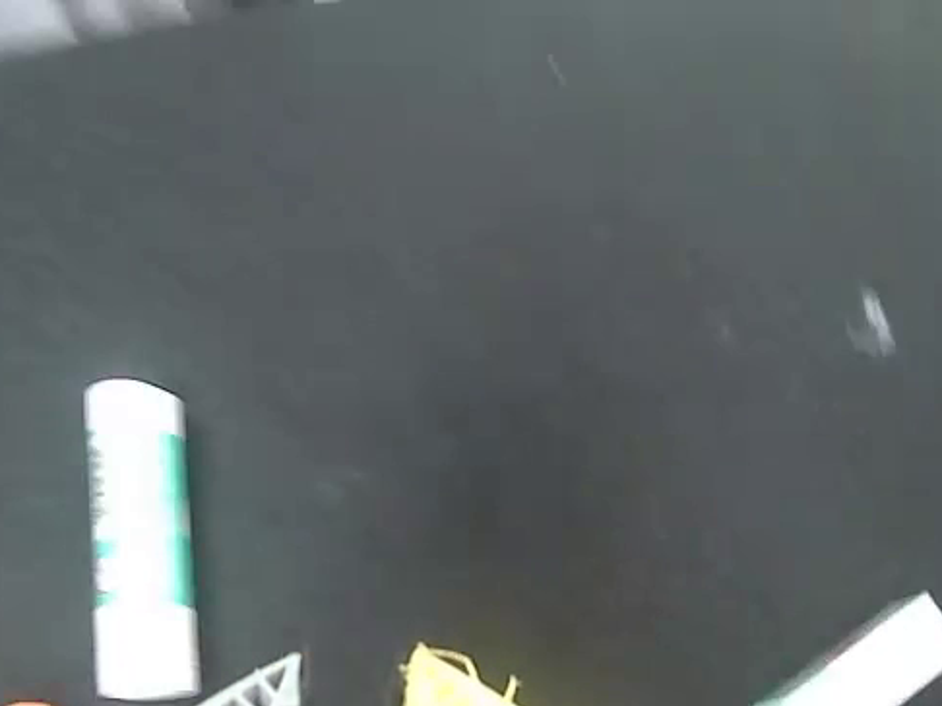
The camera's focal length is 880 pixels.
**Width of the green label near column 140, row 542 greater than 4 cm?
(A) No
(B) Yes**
(A)

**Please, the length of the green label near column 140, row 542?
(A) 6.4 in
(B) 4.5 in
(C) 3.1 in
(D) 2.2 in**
(C)

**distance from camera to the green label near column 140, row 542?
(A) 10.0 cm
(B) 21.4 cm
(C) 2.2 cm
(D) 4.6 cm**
(B)

